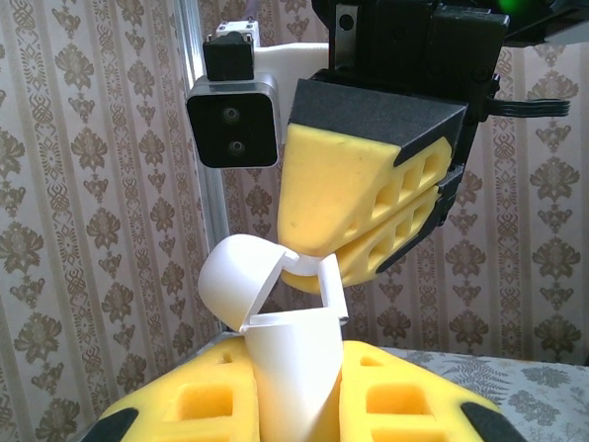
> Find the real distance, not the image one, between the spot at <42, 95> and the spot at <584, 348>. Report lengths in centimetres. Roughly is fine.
97 centimetres
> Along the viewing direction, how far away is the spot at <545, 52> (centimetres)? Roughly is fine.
60 centimetres
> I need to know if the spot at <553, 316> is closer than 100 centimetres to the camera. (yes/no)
yes
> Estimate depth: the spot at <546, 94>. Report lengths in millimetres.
614 millimetres
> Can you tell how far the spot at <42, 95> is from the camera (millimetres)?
577 millimetres
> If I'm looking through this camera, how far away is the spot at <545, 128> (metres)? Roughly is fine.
0.62 metres
